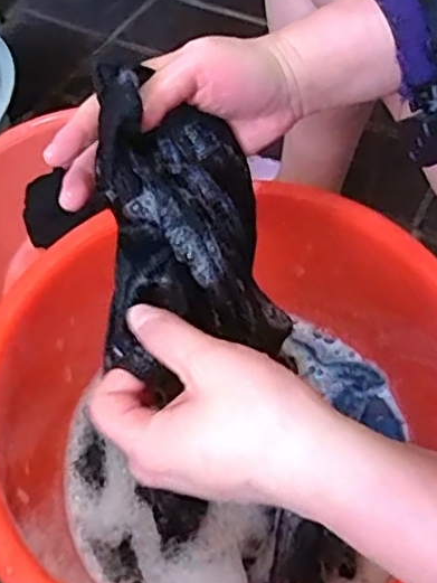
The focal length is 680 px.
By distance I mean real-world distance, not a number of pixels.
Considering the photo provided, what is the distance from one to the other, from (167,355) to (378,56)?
0.211 metres

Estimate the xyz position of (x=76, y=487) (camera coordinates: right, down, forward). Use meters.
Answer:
(-0.118, 0.161, 0.593)

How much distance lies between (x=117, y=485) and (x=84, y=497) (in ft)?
0.093

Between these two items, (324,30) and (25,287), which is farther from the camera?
(25,287)

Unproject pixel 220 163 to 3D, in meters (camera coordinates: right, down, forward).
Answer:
(0.001, -0.074, 0.390)

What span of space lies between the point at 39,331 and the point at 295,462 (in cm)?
32.2

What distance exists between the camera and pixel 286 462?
27.3 centimetres

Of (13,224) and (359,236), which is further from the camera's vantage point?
(13,224)

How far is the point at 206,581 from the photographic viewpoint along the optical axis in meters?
0.549

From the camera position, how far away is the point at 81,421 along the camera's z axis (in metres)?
0.617

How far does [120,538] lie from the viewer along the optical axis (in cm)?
56.6

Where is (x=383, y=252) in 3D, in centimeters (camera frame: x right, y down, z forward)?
(12.9, -3.1, 52.6)

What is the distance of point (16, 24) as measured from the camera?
1.163 metres

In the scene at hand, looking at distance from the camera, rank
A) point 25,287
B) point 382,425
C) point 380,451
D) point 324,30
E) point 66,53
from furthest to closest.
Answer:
point 66,53
point 382,425
point 25,287
point 324,30
point 380,451

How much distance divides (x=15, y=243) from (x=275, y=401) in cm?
67.4

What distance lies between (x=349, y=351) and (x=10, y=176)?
0.463m

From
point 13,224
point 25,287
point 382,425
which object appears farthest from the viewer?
point 13,224

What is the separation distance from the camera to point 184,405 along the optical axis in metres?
0.299

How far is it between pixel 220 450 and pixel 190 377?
0.108ft

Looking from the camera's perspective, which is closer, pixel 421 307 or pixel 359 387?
pixel 421 307

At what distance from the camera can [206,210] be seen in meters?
0.387

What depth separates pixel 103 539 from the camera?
568 mm

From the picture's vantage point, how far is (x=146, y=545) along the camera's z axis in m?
0.560
